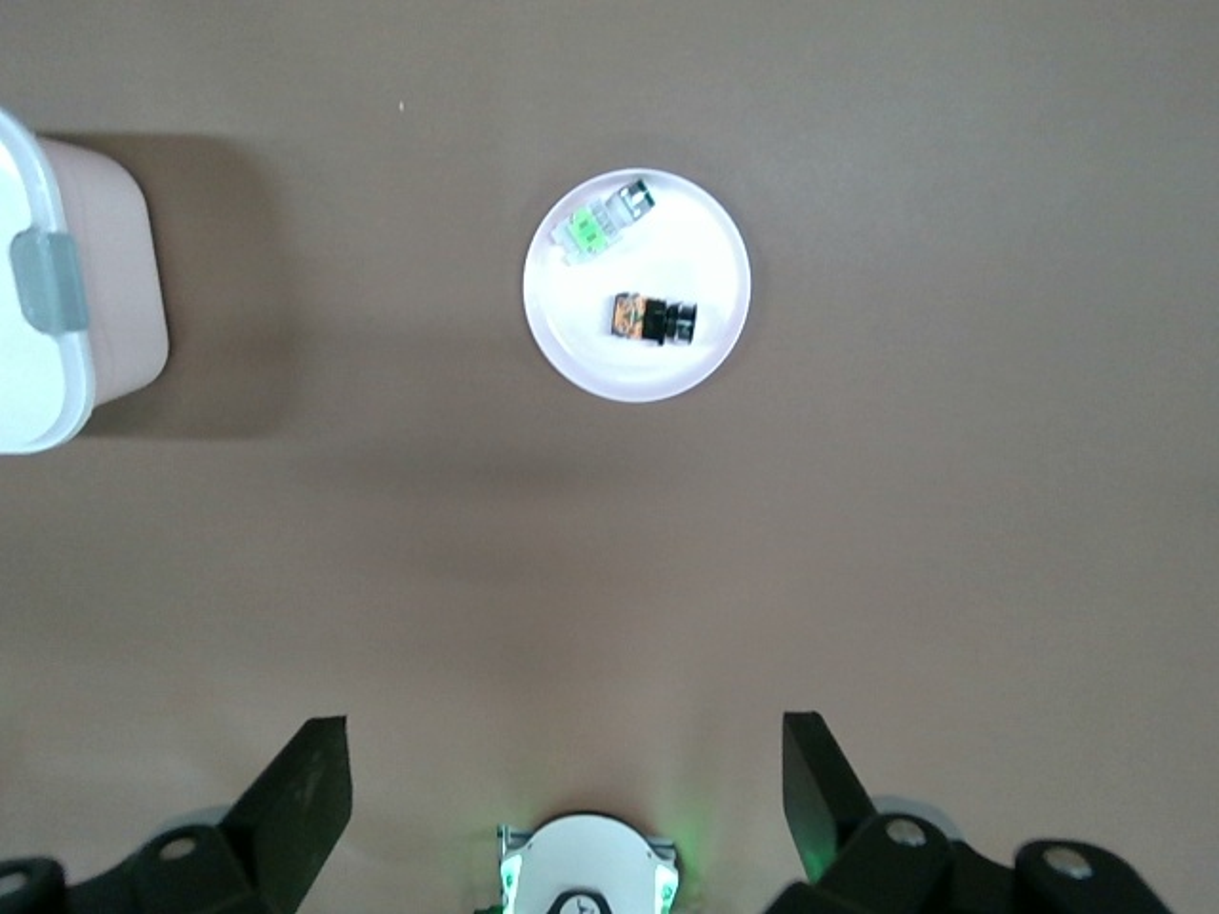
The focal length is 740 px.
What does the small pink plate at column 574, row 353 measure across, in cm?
18.6 cm.
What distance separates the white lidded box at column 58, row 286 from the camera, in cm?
48.3 cm.
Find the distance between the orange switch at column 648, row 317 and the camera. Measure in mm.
598 mm.
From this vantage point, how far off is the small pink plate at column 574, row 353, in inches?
24.7 in.
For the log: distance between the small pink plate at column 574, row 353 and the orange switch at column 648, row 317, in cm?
7.2 cm.
